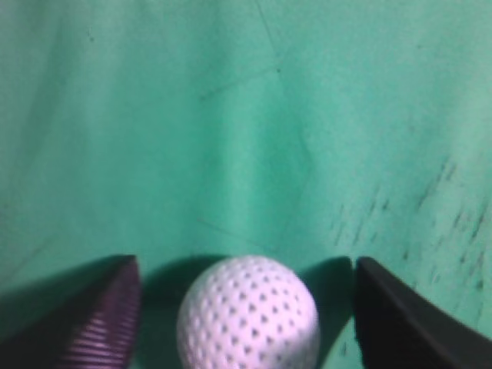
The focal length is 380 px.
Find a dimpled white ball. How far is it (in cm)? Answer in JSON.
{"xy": [247, 314], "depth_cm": 9.6}
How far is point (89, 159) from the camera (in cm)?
13.1
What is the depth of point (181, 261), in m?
0.13
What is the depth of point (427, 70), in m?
0.13
